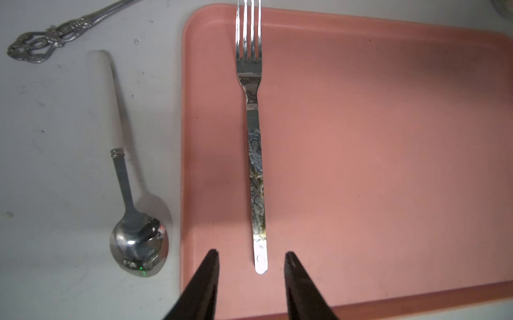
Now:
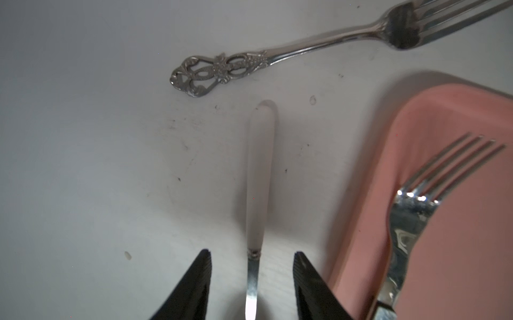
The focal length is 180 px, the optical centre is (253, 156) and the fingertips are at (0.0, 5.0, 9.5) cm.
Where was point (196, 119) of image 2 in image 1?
[44, 80]
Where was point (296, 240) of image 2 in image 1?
[160, 144]
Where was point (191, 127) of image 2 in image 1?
[41, 87]
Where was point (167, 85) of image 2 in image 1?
[8, 59]
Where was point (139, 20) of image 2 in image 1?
out of view
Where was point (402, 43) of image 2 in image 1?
out of view
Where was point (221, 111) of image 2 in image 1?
[65, 68]
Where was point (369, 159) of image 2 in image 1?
[188, 68]
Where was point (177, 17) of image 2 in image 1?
out of view
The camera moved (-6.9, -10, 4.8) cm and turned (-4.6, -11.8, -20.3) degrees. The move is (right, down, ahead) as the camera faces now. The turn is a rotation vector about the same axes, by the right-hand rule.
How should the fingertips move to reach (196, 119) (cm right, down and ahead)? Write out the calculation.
Match in image 1: (44, 80)
Lens distortion: small
Without the rotation = (44, 80) rotated by (4.6, 11.8, 20.3) degrees = (141, 23)
Parallax in y = 23 - 119 = -96 px
Pixels from centre = 23 - 156 = -133 px
Depth = (focal length * move down - pixels from centre * move ahead) / parallax = (180 * (-10) - (-133) * 4.8) / (-96) = (-1800 - (-638.4)) / (-96) = -1161.6 / (-96) = 12.1 cm
Right of the camera ≈ -3.8 cm
Down from the camera ≈ -2.3 cm
From the fingertips = (right, down, depth) - fingertips = (-3.8, -2.3, 12.1) - (0.0, 5.0, 9.5) = (-3.8, -7.3, 2.6) cm
Would the fingertips close on that exact spot? no
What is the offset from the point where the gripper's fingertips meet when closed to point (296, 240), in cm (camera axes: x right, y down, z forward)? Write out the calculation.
Match in image 1: (160, 144)
Lens distortion: small
Without the rotation = (160, 144) rotated by (4.6, 11.8, 20.3) degrees = (213, 108)
Parallax in y = 108 - 240 = -132 px
Pixels from centre = 108 - 156 = -48 px
Depth = (focal length * move down - pixels from centre * move ahead) / parallax = (180 * (-10) - (-48) * 4.8) / (-132) = (-1800 - (-230.4)) / (-132) = -1569.6 / (-132) = 11.9 cm
Right of the camera ≈ 2.9 cm
Down from the camera ≈ 5.2 cm
From the fingertips = (right, down, depth) - fingertips = (2.9, 5.2, 11.9) - (0.0, 5.0, 9.5) = (2.9, 0.2, 2.4) cm
Would the fingertips close on that exact spot? no
